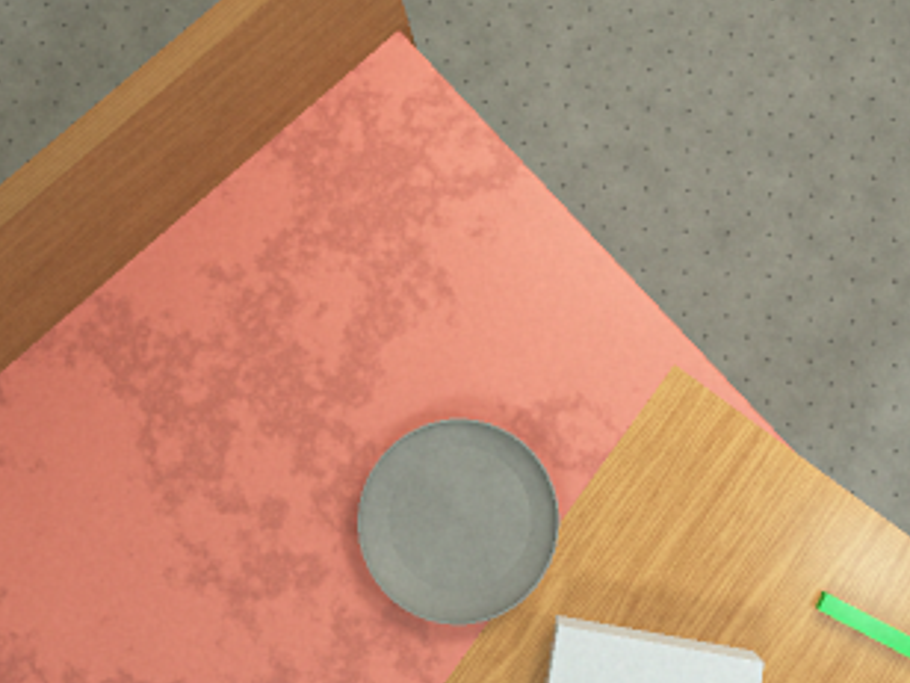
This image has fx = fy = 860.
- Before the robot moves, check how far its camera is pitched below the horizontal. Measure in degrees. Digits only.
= 84
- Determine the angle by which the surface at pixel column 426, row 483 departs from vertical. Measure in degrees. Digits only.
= 90
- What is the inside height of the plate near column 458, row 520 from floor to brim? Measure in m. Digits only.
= 0.011
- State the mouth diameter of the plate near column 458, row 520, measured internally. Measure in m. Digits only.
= 0.141
